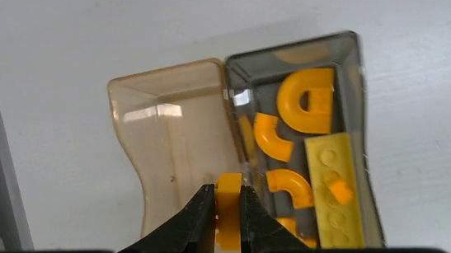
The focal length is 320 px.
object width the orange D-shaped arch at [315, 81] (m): 0.040
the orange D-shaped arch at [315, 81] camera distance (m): 0.238
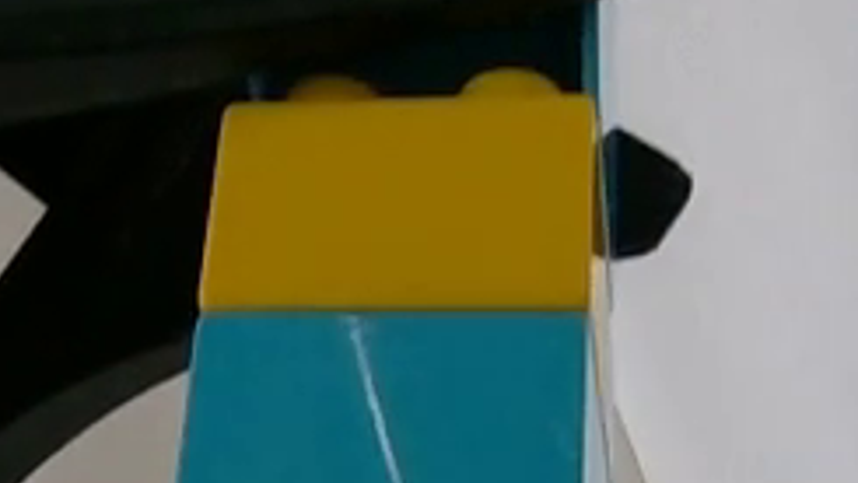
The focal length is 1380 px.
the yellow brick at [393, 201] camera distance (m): 0.110
